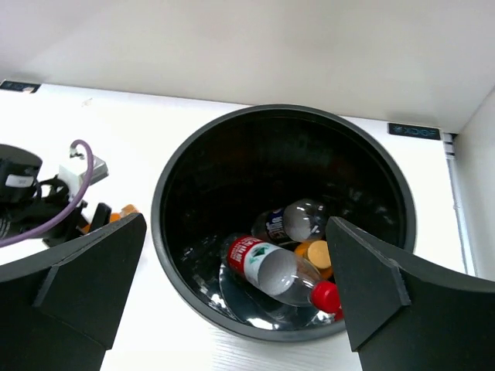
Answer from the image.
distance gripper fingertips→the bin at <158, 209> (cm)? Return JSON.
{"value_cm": 15.1}
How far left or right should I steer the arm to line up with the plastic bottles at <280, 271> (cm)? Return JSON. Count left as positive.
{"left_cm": -4.8}
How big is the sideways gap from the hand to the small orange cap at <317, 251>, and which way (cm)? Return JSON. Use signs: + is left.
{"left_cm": -9.8}
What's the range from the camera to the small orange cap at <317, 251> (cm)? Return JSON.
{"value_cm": 40.0}
